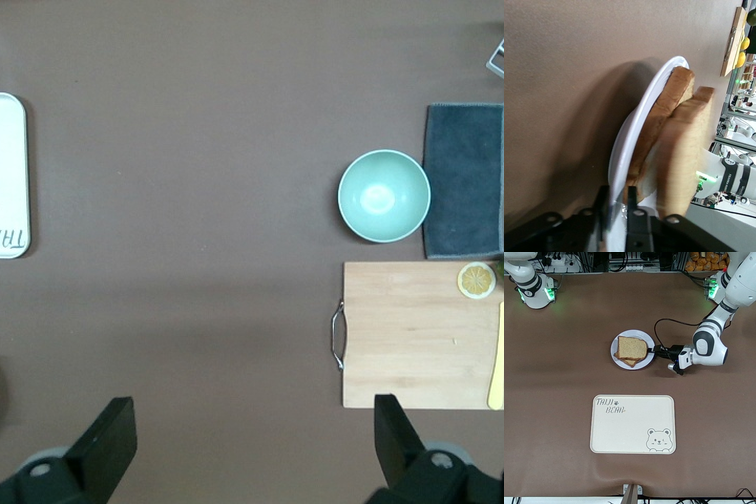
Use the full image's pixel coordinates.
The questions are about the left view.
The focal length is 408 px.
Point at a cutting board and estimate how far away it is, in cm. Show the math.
Position in the image: (417, 337)
Edge pixels: (447, 408), (449, 261)
Apparent size = sqrt((449 - 447)**2 + (408 - 261)**2) = 147 px
Physical size ~ 23.6 cm
Depth = focal length * physical size / apparent size = 408 * 23.6 / 147 = 65.5 cm
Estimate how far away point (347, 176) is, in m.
0.600
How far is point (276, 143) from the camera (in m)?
0.639
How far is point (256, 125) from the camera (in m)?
0.638
